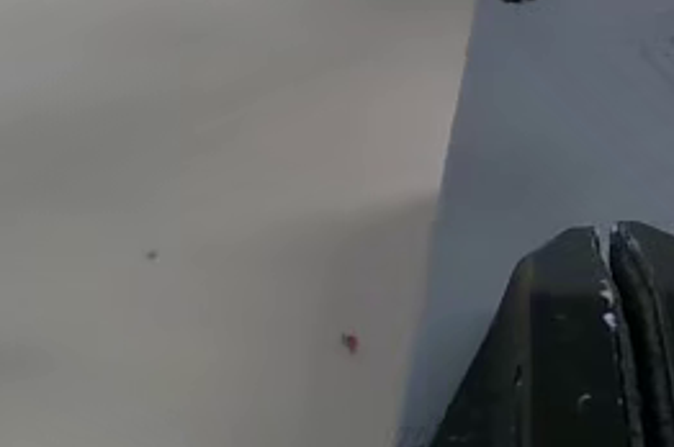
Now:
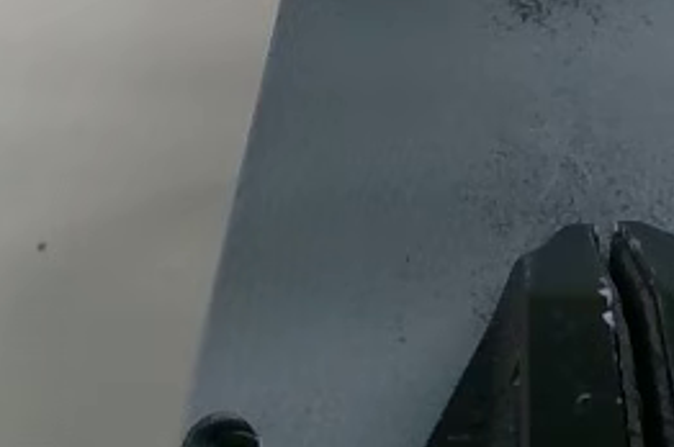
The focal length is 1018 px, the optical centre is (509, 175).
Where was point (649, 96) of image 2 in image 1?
out of view
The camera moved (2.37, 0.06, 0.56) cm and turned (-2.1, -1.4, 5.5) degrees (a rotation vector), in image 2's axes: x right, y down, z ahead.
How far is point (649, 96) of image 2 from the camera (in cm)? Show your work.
In image 1: out of view, so can't triangulate
Depth ≈ 11.5 cm
